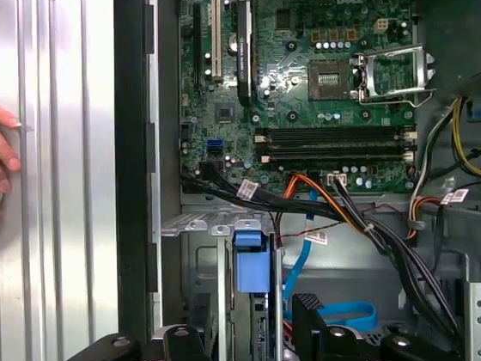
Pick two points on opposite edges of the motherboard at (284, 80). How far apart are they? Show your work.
True size ~ 24.6 cm
Opposite edges: (181, 80), (425, 80)
Size in the image = 425 - 181 = 244 px
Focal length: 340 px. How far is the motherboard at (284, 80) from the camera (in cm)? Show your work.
Distance from the camera = focal length * true size / size in the image = 340 * 24.6 / 244 = 34.3 cm
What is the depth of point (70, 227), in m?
0.402
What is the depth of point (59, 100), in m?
0.405
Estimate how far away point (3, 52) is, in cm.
41.0
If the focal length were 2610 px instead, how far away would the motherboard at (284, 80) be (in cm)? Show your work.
Distance from the camera = focal length * true size / size in the image = 2610 * 24.6 / 244 = 263.1 cm
